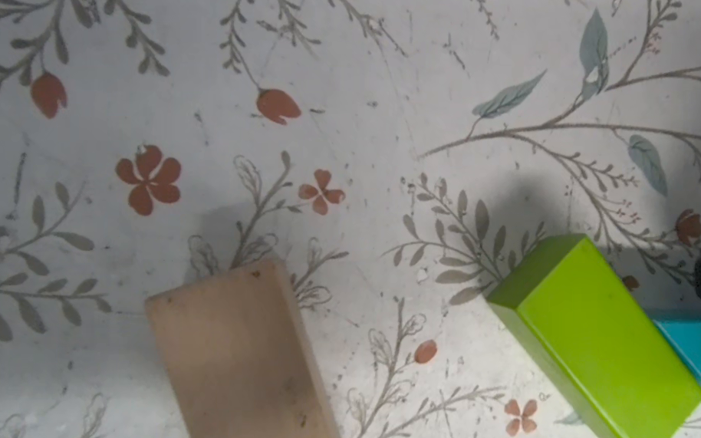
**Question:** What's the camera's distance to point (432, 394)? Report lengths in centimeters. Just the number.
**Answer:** 15.5

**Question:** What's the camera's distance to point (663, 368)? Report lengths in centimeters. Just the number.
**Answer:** 13.0

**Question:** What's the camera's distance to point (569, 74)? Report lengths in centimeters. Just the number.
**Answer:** 16.3

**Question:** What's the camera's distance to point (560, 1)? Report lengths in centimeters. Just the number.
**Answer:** 16.4

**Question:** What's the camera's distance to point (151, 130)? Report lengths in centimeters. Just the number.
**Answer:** 15.8

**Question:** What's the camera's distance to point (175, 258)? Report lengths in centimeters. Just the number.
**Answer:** 15.6

